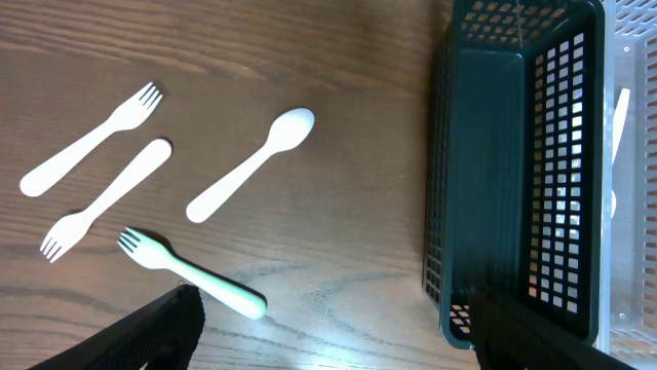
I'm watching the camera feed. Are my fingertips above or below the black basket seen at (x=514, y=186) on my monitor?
Below.
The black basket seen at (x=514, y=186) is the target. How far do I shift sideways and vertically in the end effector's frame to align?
Right 19 centimetres and down 8 centimetres.
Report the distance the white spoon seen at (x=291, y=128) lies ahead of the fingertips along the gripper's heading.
About 25 centimetres.
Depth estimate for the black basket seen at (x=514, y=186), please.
About 35 centimetres.
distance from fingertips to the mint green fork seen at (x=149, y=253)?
About 28 centimetres.
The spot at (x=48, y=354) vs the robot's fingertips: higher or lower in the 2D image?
Lower.
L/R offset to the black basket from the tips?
Right 19 centimetres.
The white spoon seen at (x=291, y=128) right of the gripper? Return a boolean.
False
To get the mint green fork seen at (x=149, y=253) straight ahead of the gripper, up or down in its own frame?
Down.
